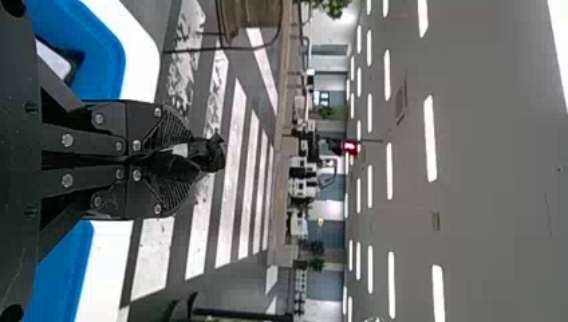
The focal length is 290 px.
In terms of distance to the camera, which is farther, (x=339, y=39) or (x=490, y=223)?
(x=339, y=39)

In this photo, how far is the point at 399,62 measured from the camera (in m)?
6.060

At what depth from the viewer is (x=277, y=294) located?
25.759ft

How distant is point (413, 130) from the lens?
198.89 inches

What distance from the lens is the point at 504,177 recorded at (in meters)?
2.553

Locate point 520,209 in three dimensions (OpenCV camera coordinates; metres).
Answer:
(1.918, 0.407, 2.333)

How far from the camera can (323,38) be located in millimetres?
11264

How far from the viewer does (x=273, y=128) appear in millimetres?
6402

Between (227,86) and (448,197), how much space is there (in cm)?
301.0

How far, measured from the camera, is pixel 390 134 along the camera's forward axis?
21.636 feet

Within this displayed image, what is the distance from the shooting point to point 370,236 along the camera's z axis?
8.050 metres

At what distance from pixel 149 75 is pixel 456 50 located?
4.085 meters

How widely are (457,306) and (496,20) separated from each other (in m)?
3.048

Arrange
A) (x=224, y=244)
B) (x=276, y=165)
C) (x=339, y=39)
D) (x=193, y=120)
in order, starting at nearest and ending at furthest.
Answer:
(x=193, y=120) → (x=224, y=244) → (x=276, y=165) → (x=339, y=39)

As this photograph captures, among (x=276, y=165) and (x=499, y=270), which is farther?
(x=276, y=165)

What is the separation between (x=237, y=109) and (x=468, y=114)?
2685 millimetres

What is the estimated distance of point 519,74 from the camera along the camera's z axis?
241.9 cm

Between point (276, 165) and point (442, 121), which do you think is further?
point (276, 165)

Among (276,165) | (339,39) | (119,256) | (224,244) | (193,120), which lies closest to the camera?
(119,256)

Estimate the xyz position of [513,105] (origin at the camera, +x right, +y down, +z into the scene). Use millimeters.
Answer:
(1979, -471, 2476)

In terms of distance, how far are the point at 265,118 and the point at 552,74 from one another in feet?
13.337

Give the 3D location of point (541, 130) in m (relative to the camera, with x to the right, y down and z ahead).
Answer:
(1.921, -0.217, 2.143)

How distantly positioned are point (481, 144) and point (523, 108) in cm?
65.2
